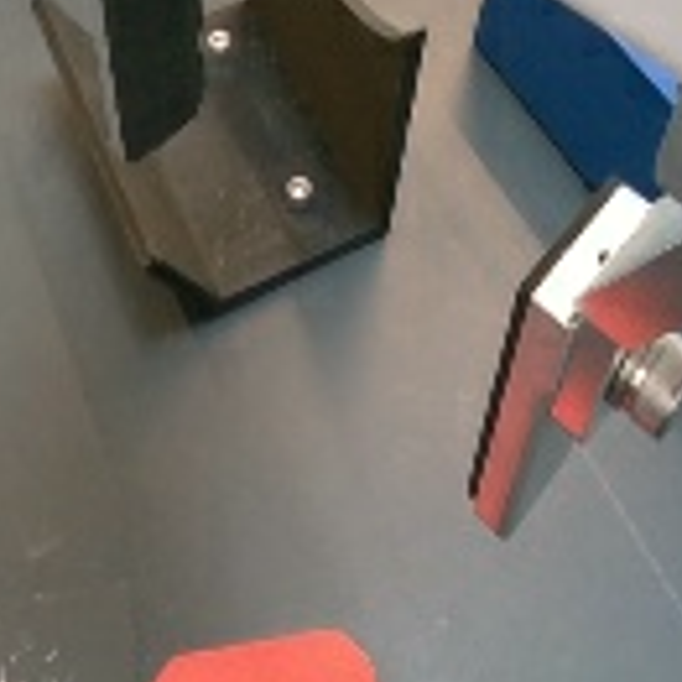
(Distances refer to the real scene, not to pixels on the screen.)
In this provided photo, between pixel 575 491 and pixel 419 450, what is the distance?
0.185ft

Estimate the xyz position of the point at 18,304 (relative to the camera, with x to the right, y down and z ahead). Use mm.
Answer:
(-123, -10, 303)

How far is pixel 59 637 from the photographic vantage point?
0.805 ft

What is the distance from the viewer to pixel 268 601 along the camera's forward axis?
261 millimetres

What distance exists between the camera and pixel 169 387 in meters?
0.294

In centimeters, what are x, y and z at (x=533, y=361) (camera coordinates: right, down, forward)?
(2.8, 0.3, 12.2)

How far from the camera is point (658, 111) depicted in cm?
32.6

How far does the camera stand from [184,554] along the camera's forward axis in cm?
26.4

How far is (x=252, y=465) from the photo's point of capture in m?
0.283

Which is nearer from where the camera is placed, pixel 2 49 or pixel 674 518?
pixel 674 518

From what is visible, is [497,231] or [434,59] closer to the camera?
[497,231]

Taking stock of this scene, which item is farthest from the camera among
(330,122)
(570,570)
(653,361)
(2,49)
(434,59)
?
(434,59)

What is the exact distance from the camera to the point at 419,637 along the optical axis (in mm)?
261

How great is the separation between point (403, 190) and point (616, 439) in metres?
0.117

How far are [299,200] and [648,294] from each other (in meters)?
0.233

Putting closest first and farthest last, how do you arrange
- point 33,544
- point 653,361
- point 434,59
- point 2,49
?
point 653,361 → point 33,544 → point 2,49 → point 434,59

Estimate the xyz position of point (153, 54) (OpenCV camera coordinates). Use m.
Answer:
(-0.036, -0.041, 0.156)

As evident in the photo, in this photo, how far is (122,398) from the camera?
289 millimetres

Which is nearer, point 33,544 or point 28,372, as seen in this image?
point 33,544

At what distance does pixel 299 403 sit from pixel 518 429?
174mm

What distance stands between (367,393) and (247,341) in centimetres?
4.7

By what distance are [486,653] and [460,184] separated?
0.159m

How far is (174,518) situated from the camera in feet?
0.885
